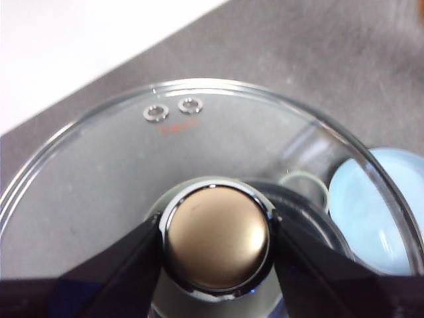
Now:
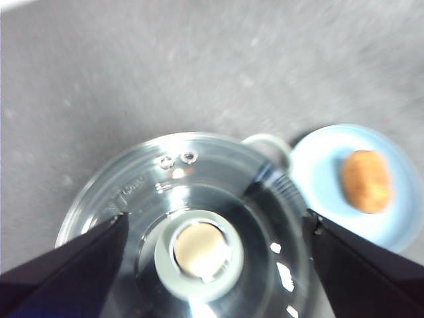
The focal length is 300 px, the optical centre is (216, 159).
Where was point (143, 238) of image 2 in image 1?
hidden
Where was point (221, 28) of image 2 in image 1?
[261, 72]
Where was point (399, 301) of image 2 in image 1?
on the gripper
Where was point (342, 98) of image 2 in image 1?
[380, 122]
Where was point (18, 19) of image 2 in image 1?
[99, 89]
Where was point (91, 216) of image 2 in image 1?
hidden
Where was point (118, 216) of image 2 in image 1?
on the gripper
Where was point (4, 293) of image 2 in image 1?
on the gripper
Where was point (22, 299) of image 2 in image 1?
on the gripper
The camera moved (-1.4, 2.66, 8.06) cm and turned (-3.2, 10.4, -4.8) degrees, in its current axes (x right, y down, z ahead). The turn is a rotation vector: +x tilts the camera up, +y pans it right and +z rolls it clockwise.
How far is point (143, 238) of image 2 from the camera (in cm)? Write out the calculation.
Same point in image 1: hidden, so can't triangulate
Depth by eye: about 33.9 cm
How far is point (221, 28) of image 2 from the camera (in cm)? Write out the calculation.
Same point in image 1: (261, 72)
Lens distortion: small
With the camera's turn undone = (261, 72) rotated by (3.2, -10.4, 4.8) degrees = (214, 57)
Disparity in y = 57 - 28 = 29 px
Pixels from centre = 57 - 159 = -102 px
Depth = (focal length * move down - pixels from centre * move ahead) / disparity = (300 * 2.66 - (-102) * 8.06) / 29 = (798 - (-822.12)) / 29 = 1620.12 / 29 = 55.9 cm
